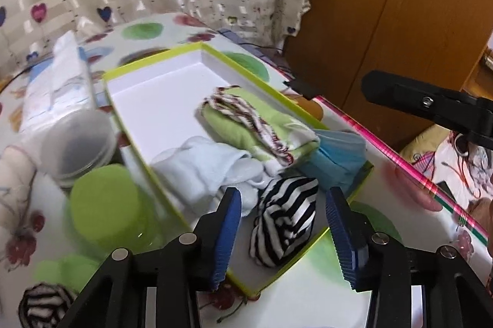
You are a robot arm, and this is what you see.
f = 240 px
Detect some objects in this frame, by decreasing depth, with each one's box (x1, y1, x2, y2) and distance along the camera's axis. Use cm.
blue face mask: [297, 129, 366, 196], 19.7 cm
green folded cloth: [201, 86, 319, 176], 19.0 cm
black white striped sock: [249, 177, 318, 267], 15.4 cm
green plastic lid: [70, 164, 157, 254], 9.9 cm

